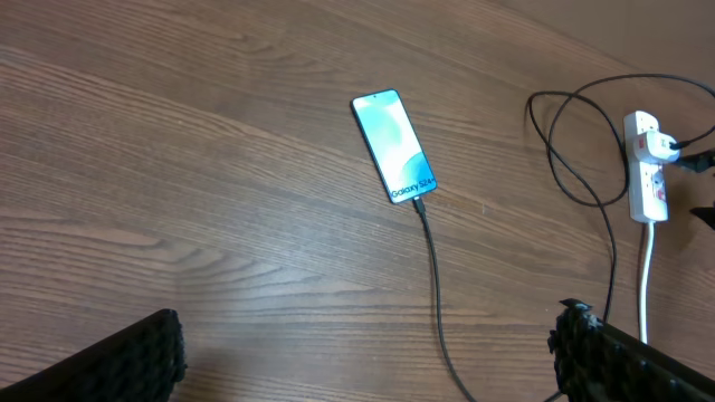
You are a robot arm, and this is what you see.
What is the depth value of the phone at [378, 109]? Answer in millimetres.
505 mm
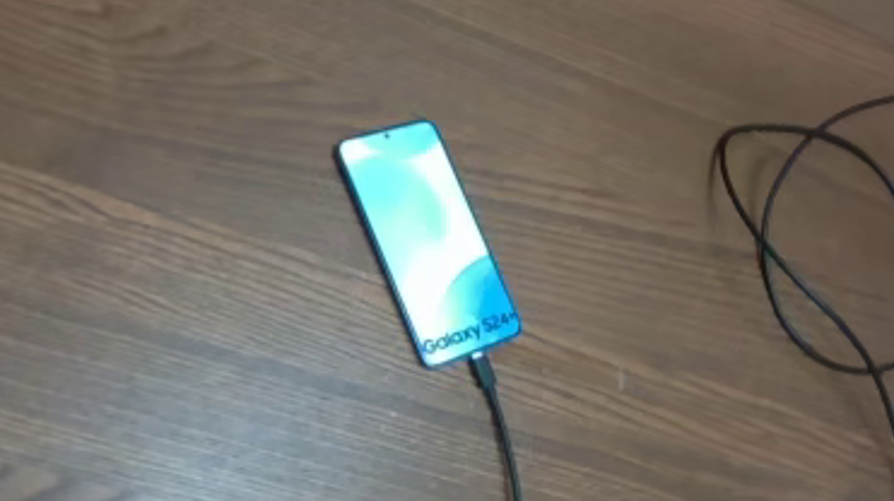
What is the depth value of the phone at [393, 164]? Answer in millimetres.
505 mm
